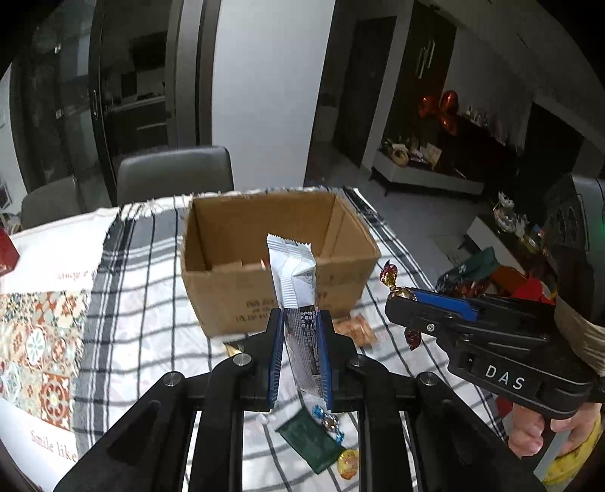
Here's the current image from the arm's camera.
Hey, which is nearer the camera, the spot at (183, 118) or the spot at (258, 60)?
the spot at (258, 60)
what is distance of the spot at (185, 88) to the camera
Report lengths in m.
0.967 m
Say the depth of the spot at (445, 240). Report lengths in m.
1.922 m
Which is closer to where the photo was taken from, the spot at (144, 167) or the spot at (323, 194)?
the spot at (323, 194)
Is the spot at (460, 226) less than 0.9 m away from where the picture was taken? (Y/N)
N
